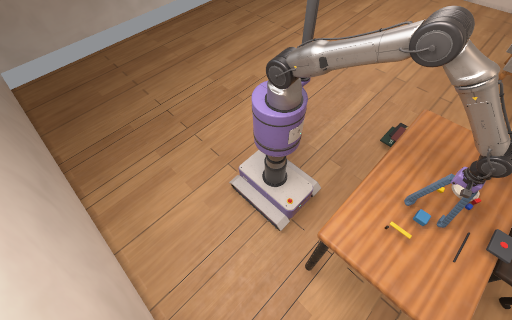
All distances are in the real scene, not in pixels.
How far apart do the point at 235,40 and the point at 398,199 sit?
316.0 centimetres

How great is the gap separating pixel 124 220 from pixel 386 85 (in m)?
3.056

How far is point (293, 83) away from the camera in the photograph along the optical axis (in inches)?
44.64

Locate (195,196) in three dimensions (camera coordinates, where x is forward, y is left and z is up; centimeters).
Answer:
(210.0, 52.4, -31.6)

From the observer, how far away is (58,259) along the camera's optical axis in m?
1.121

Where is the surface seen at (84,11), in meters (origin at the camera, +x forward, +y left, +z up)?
(3.474, 2.457, 2.127)

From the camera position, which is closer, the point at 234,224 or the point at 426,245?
the point at 426,245

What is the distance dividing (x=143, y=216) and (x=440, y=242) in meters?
1.984

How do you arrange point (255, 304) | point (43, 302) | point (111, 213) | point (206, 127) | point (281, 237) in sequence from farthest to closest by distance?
point (206, 127) > point (111, 213) > point (281, 237) > point (255, 304) > point (43, 302)

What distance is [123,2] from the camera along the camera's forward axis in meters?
3.746

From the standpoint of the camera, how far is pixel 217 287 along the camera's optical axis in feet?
5.561

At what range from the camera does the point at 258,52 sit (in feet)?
10.807

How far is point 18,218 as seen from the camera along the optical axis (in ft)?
3.552

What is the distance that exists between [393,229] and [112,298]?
4.814ft

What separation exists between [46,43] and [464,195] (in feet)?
15.640

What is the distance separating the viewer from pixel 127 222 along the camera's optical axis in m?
1.988

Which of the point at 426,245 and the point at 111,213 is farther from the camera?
the point at 111,213

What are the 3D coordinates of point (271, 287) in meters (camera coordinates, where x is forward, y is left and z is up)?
(1.684, -0.108, -0.885)

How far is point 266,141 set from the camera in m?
1.351

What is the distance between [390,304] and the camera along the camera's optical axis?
63.10 inches

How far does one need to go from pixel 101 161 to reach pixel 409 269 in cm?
255.6

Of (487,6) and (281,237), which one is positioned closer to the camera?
(281,237)

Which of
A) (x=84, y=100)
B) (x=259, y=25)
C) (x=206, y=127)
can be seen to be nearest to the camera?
(x=206, y=127)
